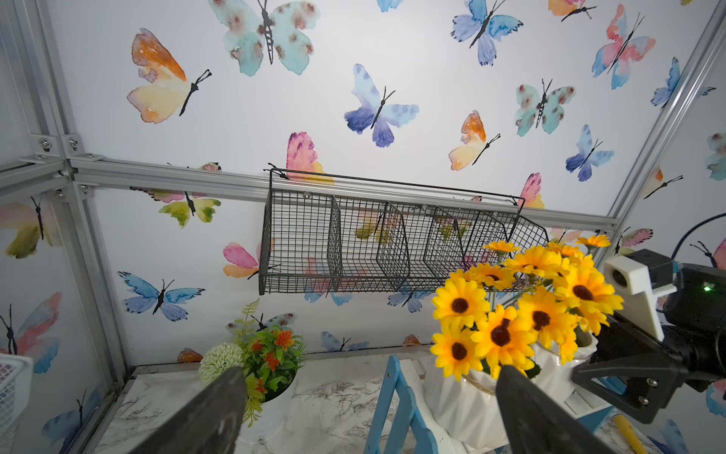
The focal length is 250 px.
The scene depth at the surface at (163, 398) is 48.7 centimeters.
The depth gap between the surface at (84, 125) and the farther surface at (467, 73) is 10.4 centimeters.
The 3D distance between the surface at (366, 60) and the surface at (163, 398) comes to 69.3 centimeters.
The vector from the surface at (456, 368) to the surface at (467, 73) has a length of 49.2 centimeters.
